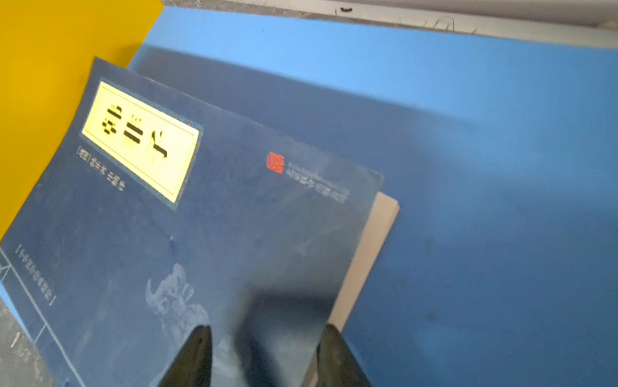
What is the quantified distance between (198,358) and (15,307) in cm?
14.2

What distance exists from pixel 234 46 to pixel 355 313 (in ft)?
0.462

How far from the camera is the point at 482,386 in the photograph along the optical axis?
0.336 ft

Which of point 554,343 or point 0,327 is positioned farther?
point 0,327

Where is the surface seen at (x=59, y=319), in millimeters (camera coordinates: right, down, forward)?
(-114, 54, 135)

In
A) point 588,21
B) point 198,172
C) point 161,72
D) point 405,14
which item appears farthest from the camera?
point 405,14

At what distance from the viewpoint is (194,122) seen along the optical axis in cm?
12.9

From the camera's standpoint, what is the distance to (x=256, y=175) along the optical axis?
0.374 ft

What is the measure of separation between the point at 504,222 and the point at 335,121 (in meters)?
0.068

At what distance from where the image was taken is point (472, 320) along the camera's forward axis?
0.352 feet

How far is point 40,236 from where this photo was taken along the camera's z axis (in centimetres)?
15.3

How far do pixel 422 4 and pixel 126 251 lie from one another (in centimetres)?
34.7

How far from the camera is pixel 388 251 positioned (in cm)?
11.9

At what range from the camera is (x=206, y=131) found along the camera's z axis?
126mm

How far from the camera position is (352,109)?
138mm

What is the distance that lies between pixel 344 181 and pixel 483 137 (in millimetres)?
55

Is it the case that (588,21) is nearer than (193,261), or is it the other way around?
(193,261)

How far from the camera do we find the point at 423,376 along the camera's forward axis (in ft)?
0.350

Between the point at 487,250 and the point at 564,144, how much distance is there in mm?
41

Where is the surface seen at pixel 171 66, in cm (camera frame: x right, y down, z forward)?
(-8.5, -7.4, 18.0)

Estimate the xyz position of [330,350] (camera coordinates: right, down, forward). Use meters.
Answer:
(0.005, 0.037, 0.086)

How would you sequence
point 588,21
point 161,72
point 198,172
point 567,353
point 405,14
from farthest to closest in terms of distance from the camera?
1. point 405,14
2. point 588,21
3. point 161,72
4. point 198,172
5. point 567,353
